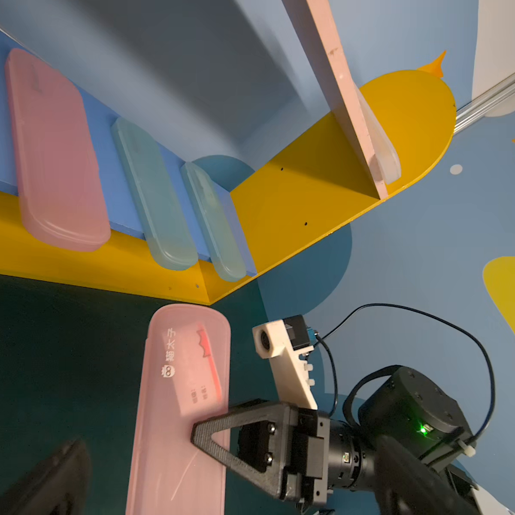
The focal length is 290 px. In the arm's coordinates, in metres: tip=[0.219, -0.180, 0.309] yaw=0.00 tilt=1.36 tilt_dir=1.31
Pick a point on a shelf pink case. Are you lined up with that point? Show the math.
Shelf pink case: at (55, 150)
Spot straight below the gripper: left of the picture
Error right in the picture ≈ -0.096 m, ignoring height (the point only appears right of the landing spot because of the viewpoint)
Error up in the picture ≈ 0.241 m
Picture right, in the arm's axes = (cos(yaw), sin(yaw)) = (cos(0.00), sin(0.00)) = (1.000, 0.000)
Picture up, in the arm's axes = (-sin(yaw), cos(yaw)) = (0.000, 1.000)
Move = error right × picture right + error up × picture up = -0.096 × (1.000, 0.000) + 0.241 × (0.000, 1.000) = (-0.096, 0.241) m
New position = tip + move = (0.219, -0.180) + (-0.096, 0.241) = (0.123, 0.061) m
Length of the move = √((-0.096)² + 0.241²) = 0.259 m
Lined up (within 0.02 m)? 0.259 ≥ 0.02, so no
